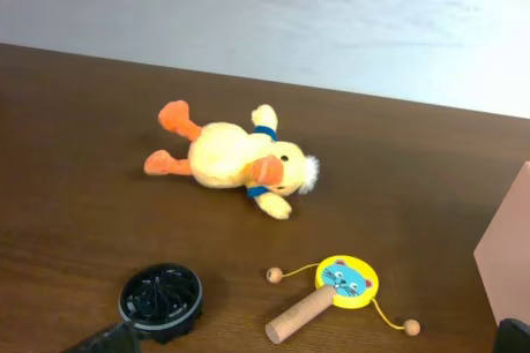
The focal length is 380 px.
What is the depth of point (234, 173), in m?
0.340
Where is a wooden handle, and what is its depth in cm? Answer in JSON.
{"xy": [292, 318], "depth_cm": 25.1}
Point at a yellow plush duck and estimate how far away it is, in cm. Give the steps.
Pixel: (237, 159)
Edge pixels: (160, 123), (316, 177)
Size in the image = √((316 − 160)² + (177 − 123)²) = 165 px
Actual size ≈ 15.3 cm
Distance = focal length × actual size / size in the image = 380 × 15.3 / 165 = 35.2 cm
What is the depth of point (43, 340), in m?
0.233
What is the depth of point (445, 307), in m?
0.293
